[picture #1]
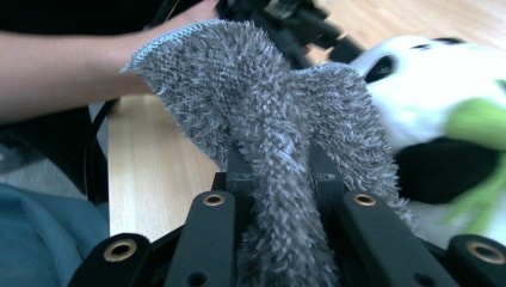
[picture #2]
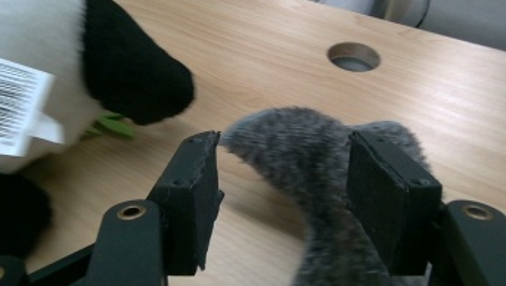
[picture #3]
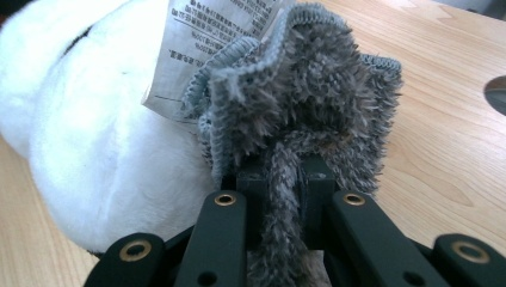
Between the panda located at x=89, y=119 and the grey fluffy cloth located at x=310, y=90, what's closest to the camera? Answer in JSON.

{"result": "grey fluffy cloth"}

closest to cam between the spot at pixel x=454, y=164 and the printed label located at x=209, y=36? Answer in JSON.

{"result": "printed label located at x=209, y=36"}

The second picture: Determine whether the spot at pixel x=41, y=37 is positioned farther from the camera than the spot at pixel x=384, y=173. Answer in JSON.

{"result": true}

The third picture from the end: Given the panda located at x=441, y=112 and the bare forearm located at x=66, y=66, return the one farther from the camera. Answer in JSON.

{"result": "bare forearm"}

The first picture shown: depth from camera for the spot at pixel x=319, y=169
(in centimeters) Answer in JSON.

{"result_cm": 8.1}

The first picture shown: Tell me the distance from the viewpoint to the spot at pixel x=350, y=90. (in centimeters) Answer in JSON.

{"result_cm": 11.9}

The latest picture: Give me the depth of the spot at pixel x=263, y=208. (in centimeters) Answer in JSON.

{"result_cm": 7.9}

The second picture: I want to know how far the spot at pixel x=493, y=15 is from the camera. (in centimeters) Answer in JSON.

{"result_cm": 159.1}

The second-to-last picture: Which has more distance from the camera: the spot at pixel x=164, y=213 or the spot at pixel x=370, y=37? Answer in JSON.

{"result": "spot at pixel x=370, y=37"}

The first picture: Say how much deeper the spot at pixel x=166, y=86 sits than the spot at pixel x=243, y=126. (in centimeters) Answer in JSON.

{"result_cm": 2.1}

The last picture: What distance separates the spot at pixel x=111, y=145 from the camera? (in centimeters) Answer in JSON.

{"result_cm": 10.5}

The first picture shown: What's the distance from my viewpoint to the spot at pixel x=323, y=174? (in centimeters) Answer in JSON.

{"result_cm": 7.8}

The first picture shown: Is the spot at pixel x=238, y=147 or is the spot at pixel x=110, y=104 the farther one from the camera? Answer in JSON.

{"result": "spot at pixel x=110, y=104"}

